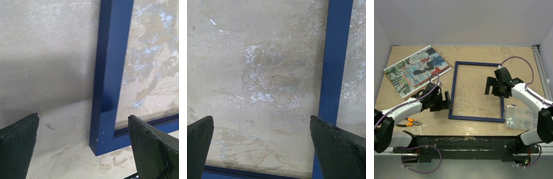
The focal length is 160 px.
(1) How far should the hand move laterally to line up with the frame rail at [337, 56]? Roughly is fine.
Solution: About 8 centimetres right, I think.
